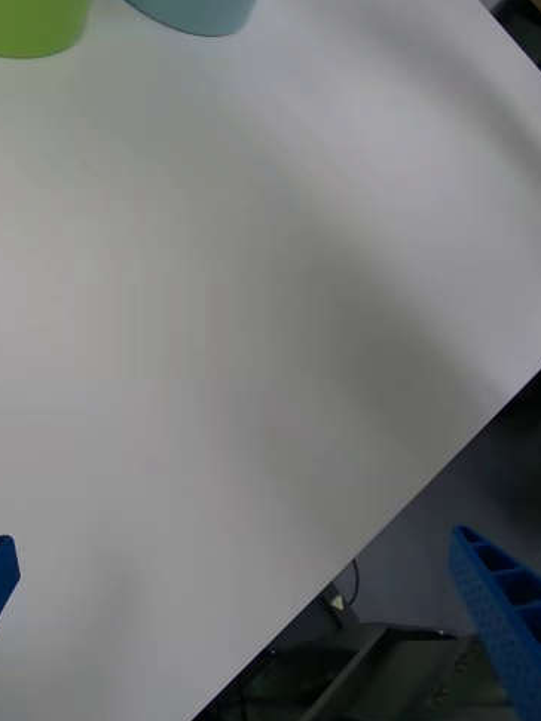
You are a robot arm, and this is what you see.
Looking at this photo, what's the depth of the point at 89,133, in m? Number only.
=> 0.416
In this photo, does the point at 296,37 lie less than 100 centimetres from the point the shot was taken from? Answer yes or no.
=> Yes
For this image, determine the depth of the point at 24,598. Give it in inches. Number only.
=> 10.3
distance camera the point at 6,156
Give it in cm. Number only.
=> 37.5
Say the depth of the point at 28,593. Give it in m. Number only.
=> 0.263
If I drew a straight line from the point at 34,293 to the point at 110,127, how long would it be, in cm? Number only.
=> 16.0
